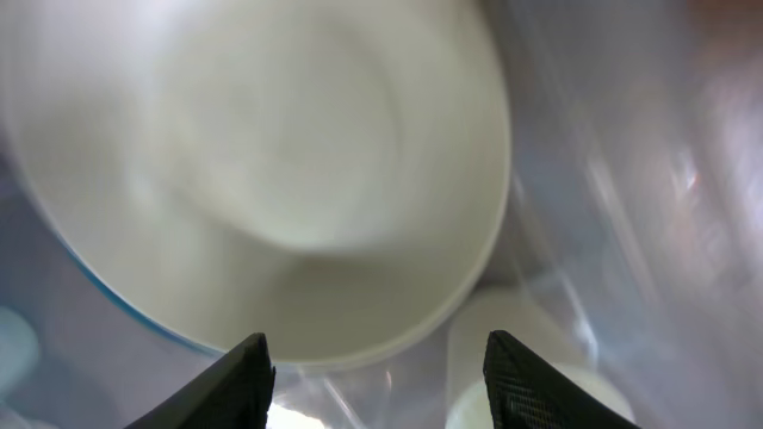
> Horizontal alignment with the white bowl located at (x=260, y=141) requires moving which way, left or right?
Left.
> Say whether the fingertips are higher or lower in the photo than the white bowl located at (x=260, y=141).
Lower.
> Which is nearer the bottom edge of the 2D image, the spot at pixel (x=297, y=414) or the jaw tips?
The spot at pixel (x=297, y=414).
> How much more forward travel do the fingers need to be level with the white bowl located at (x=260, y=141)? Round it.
Approximately 0.13m.
